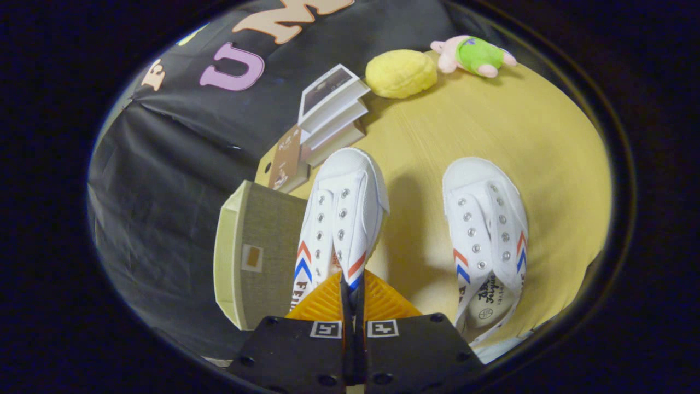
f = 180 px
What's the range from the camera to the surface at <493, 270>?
4.2 inches
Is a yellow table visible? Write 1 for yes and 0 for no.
1
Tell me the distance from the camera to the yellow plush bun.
9.8 inches
